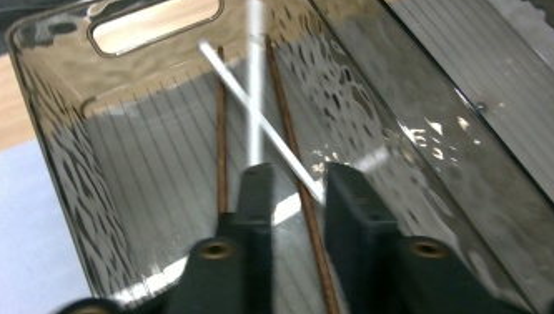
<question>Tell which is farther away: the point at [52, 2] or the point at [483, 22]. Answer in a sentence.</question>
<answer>Of the two, the point at [52, 2] and the point at [483, 22], the farther is the point at [52, 2].</answer>
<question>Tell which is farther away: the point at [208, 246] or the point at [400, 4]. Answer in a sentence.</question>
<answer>Of the two, the point at [208, 246] and the point at [400, 4], the farther is the point at [400, 4].</answer>
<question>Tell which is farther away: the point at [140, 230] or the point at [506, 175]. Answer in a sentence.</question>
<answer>Of the two, the point at [140, 230] and the point at [506, 175], the farther is the point at [140, 230].</answer>
